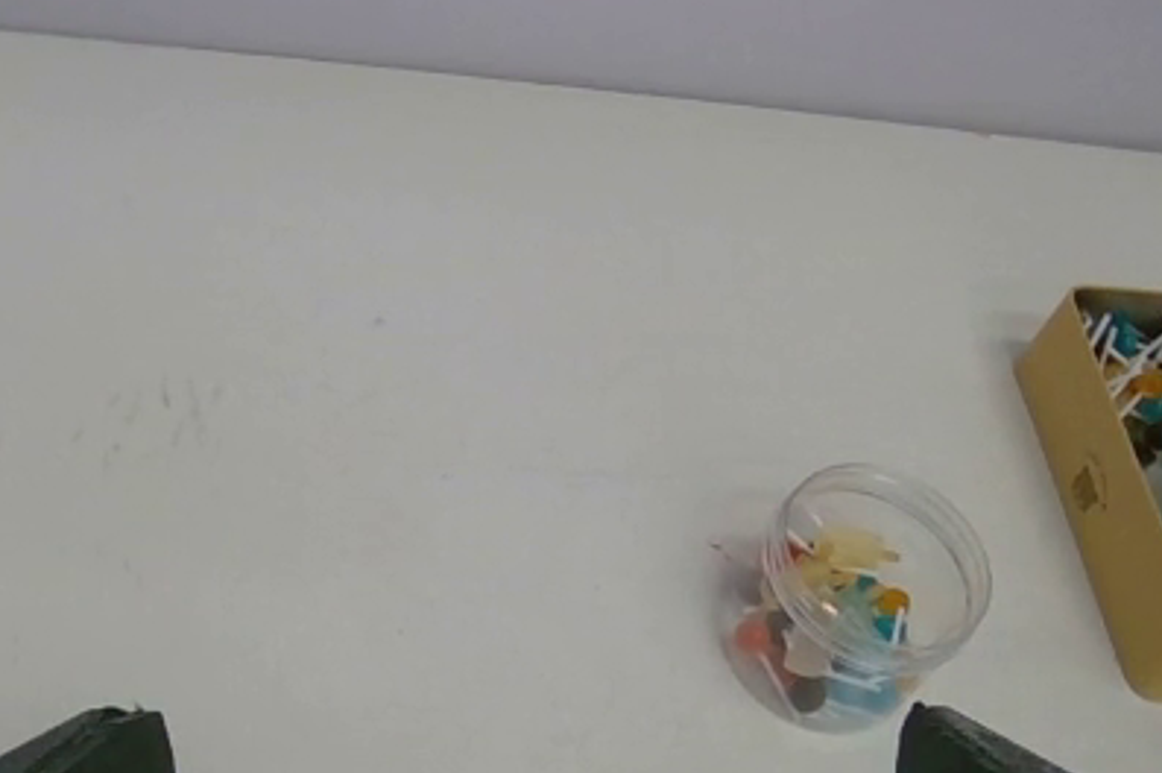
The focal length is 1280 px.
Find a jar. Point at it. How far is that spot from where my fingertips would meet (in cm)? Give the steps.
Where the fingertips would meet: pixel (525, 736), depth ≈ 14.9 cm
Jar: pixel (861, 595), depth ≈ 46.8 cm
Ahead = object depth − fingertip depth = 46.8 − 14.9 = 31.9 cm
Right of the fingertips ≈ 12.0 cm
Down from the fingertips ≈ -1.2 cm
Straight-line distance = √(ahead² + right² + down²) = √(31.9² + 12.0² + (-1.2)²) = 34.1 cm
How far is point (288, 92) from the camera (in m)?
0.63
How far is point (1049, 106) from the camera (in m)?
0.72
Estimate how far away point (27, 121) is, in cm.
58.9
